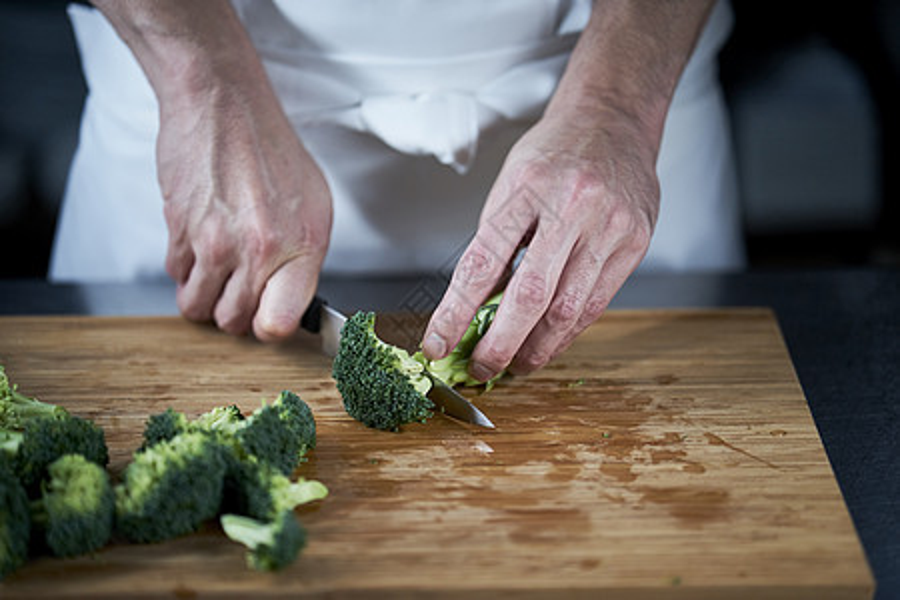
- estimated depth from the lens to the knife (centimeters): 75.7
